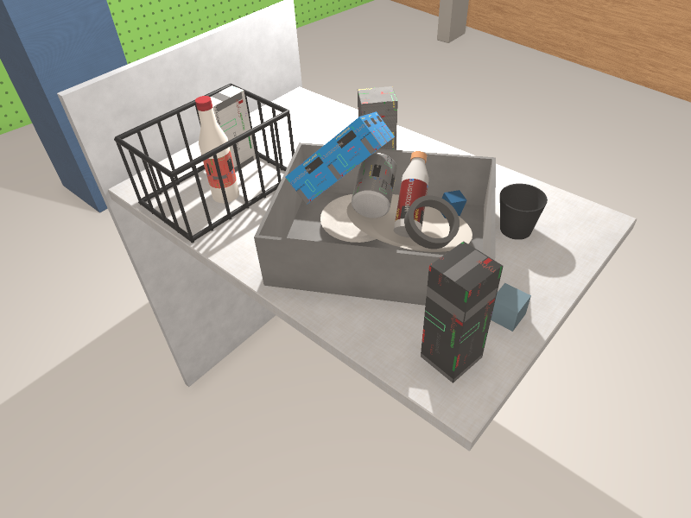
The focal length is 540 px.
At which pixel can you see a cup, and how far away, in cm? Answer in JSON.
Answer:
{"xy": [523, 200], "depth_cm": 107.7}

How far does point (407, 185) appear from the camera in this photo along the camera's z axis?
99.3 centimetres

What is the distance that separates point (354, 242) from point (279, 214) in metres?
0.154

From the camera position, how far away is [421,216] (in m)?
0.978

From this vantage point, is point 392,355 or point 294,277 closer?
point 392,355

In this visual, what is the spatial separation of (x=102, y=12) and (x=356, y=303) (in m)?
1.820

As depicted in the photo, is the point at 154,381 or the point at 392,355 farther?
the point at 154,381

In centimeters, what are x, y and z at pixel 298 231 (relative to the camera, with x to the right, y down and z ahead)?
(-9.6, -5.6, 110.4)

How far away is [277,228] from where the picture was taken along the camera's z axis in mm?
1025

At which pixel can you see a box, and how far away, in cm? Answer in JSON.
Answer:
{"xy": [339, 156], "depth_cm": 87.1}

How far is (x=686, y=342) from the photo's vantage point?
184.7cm

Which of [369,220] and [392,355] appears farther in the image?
[369,220]

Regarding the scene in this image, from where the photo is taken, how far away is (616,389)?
67.99 inches

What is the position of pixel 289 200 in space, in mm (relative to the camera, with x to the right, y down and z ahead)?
(-112, -117, 1085)

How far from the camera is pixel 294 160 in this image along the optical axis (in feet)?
3.553

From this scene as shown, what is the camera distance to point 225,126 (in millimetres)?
1184

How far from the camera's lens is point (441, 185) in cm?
112.4

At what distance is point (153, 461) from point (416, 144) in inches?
47.07

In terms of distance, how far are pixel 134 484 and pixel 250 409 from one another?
15.34 inches

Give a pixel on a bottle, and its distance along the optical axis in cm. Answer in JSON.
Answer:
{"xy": [412, 192], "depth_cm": 98.4}
